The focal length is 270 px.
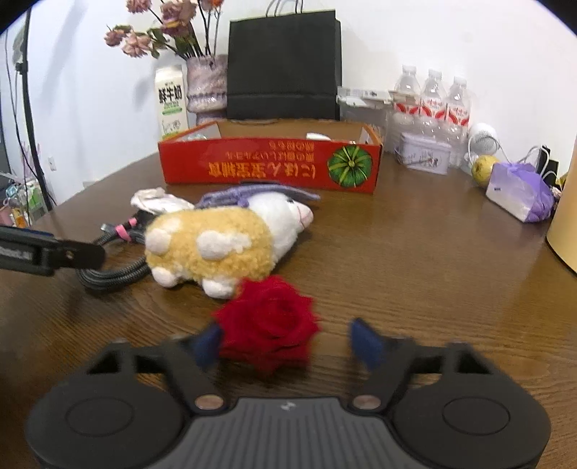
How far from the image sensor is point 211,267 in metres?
0.160

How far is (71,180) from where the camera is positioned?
3.489ft

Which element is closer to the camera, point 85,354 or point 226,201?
point 85,354

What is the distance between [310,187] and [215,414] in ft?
1.107

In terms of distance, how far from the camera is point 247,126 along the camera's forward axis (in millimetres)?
525

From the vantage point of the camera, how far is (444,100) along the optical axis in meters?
0.447

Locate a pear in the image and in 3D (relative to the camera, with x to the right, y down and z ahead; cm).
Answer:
[484, 170], at (36.6, -16.9, 38.4)

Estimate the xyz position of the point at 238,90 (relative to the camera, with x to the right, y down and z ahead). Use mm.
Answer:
(-116, -387, 515)

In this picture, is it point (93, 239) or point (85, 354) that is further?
point (93, 239)

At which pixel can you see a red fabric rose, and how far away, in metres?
[269,320], 0.127 metres

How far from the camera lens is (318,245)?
247mm

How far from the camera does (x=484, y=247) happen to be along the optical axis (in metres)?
0.247

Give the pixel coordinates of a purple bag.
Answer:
(523, 194)

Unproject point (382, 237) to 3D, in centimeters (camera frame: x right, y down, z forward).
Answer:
(9.4, -2.2, 25.8)

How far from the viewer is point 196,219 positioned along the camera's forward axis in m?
0.172

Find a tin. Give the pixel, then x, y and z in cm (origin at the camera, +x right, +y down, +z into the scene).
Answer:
(424, 157), at (26.8, -20.2, 45.4)

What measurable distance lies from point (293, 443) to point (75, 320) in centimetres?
21.2

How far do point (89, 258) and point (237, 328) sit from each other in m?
0.120

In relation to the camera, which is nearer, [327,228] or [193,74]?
[327,228]

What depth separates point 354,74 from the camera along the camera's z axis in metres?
0.515

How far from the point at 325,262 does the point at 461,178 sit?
0.433 m
